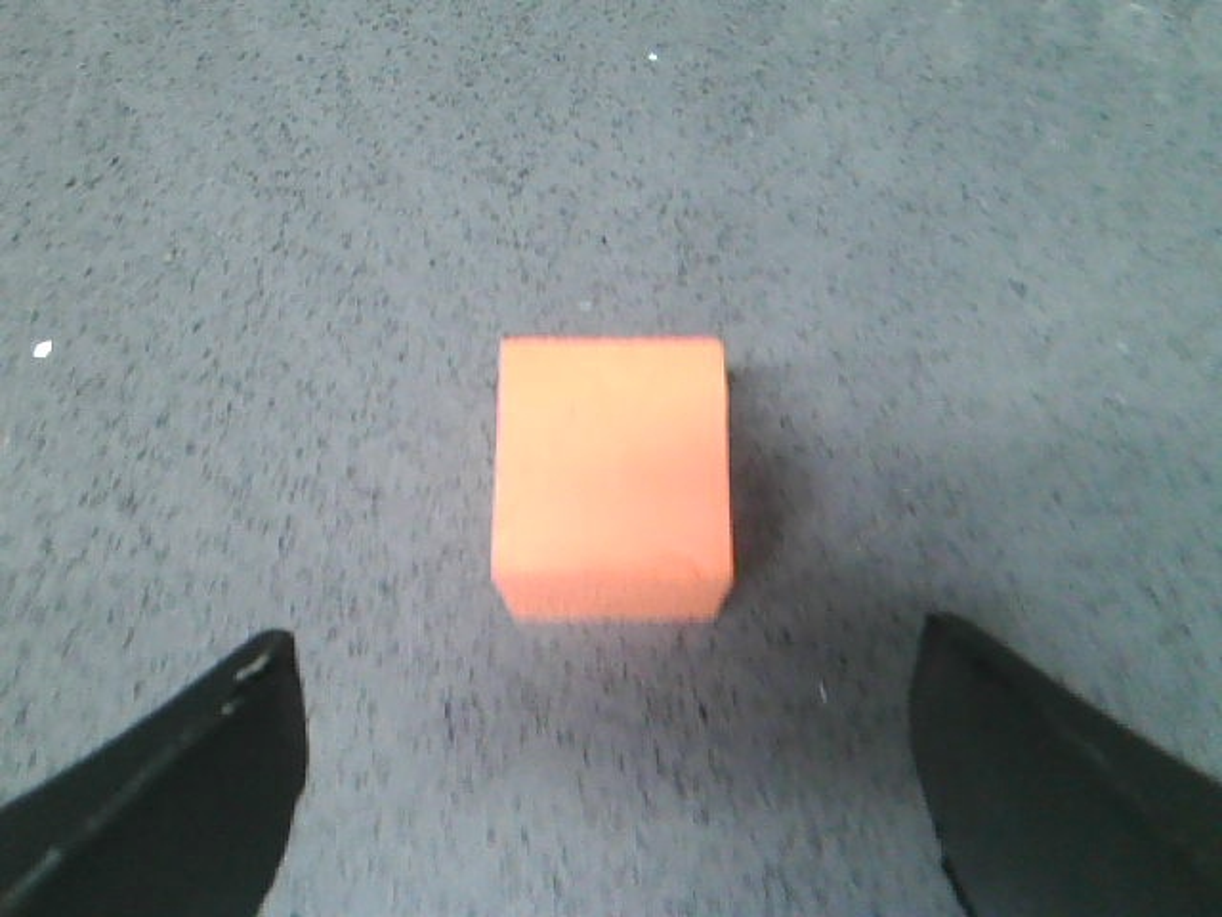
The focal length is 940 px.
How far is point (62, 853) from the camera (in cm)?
6.9
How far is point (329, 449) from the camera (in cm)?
30.2
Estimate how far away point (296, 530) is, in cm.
29.3
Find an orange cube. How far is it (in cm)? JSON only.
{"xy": [613, 425], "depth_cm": 24.0}
